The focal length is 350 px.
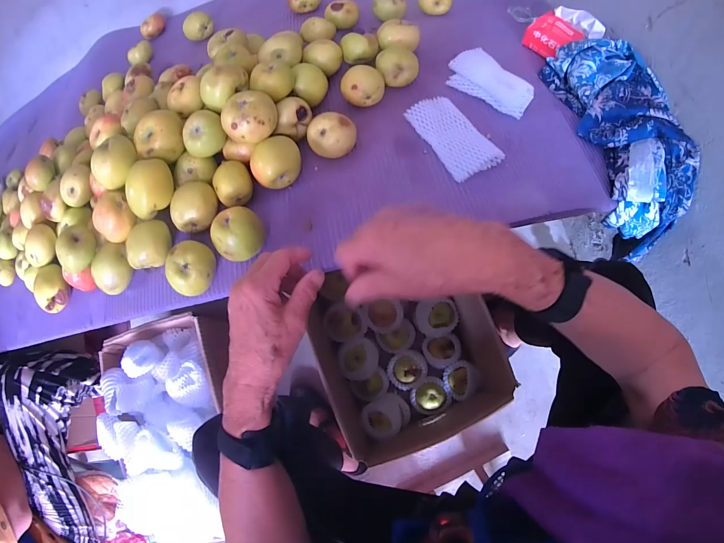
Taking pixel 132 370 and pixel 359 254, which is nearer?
pixel 359 254

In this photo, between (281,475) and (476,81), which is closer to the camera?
(281,475)

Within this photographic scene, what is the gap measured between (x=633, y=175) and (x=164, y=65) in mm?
891

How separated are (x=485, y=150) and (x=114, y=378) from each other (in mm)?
746

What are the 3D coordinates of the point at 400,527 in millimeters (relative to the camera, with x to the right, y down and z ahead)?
(34, 291, 322)

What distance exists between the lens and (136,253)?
368 mm

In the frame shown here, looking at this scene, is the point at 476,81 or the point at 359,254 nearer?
the point at 359,254

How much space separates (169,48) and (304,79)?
50.0 centimetres

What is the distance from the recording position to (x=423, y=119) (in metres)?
0.429

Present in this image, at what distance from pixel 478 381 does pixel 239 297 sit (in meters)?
0.551

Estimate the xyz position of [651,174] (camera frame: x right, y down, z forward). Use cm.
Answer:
(38.0, -13.2, 33.8)

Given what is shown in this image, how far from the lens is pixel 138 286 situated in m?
0.412

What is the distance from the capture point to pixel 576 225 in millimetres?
764

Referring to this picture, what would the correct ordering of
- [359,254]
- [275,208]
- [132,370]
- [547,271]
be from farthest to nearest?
[132,370]
[275,208]
[359,254]
[547,271]

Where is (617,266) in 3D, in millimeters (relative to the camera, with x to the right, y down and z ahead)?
(289, -5, 325)

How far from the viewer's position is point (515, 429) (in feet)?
2.254

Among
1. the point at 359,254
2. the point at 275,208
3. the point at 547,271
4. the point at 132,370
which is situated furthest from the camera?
the point at 132,370

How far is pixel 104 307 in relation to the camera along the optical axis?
1.356 feet

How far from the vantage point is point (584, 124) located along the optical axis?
1.333 feet

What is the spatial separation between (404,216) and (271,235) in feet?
0.711

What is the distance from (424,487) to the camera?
65.7 cm

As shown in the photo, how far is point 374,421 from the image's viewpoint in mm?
629

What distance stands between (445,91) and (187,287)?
17.18 inches
